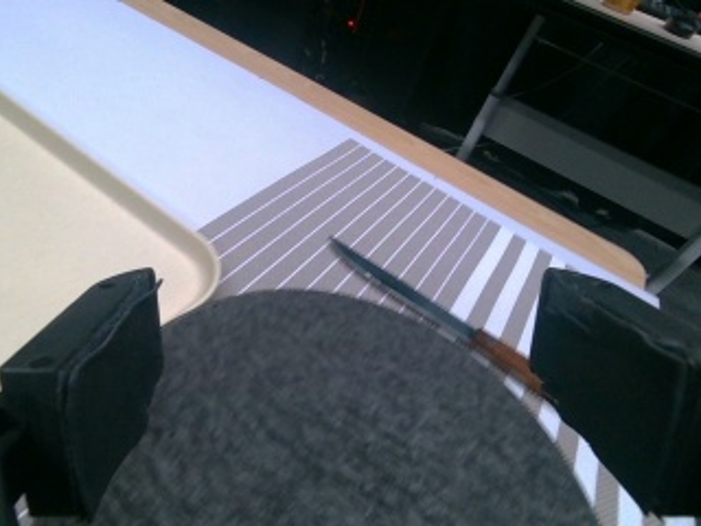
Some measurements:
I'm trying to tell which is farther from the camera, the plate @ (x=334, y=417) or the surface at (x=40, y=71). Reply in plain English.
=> Looking at the plate @ (x=334, y=417) and the surface at (x=40, y=71), the one further back is the surface at (x=40, y=71).
